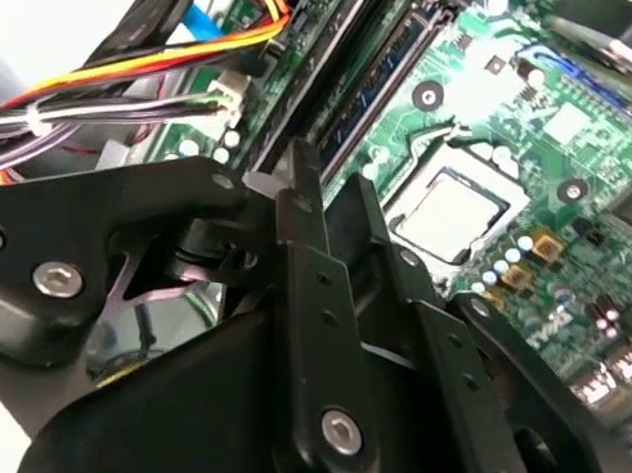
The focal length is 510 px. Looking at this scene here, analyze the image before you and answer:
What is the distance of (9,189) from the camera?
79mm

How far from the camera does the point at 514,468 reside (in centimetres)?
7.5

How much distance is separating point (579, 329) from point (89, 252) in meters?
0.247

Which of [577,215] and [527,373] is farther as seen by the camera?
[577,215]

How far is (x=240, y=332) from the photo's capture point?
3.25 inches

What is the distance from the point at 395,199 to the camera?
8.48 inches

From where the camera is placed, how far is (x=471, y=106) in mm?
198

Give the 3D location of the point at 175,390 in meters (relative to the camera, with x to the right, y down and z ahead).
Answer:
(-0.019, 0.020, 0.067)

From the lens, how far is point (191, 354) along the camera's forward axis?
7.4 cm

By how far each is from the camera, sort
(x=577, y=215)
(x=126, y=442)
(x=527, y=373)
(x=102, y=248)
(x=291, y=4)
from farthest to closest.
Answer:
(x=577, y=215)
(x=291, y=4)
(x=527, y=373)
(x=102, y=248)
(x=126, y=442)

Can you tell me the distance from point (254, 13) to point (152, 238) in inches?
4.53

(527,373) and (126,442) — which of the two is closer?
(126,442)

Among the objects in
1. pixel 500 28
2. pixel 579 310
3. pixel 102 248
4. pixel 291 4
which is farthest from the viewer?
pixel 579 310

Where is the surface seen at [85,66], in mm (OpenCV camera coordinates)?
(-67, -49, 141)

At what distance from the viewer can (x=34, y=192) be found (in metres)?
0.081

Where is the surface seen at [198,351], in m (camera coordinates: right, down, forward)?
(-0.017, 0.017, 0.075)

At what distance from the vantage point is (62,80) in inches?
5.59

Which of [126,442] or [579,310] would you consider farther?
[579,310]

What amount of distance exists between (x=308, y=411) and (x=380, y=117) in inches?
5.92

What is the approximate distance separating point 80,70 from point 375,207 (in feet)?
0.310

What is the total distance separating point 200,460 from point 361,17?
0.504 feet

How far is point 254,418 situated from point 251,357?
0.011 metres

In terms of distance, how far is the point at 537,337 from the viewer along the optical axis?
26.0 centimetres
